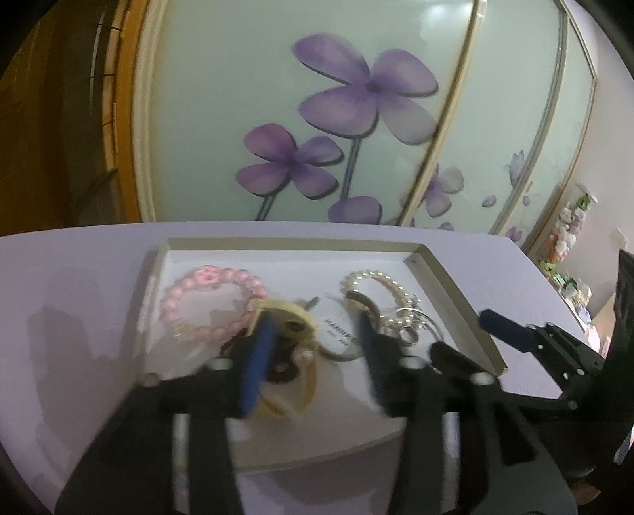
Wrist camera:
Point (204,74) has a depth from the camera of 365 mm.
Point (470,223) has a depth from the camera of 1044 mm.
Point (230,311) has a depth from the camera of 184 mm.
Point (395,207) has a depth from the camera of 783 mm.
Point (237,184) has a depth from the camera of 580 mm.
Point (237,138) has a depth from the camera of 497 mm.
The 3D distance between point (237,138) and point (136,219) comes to 340 mm.
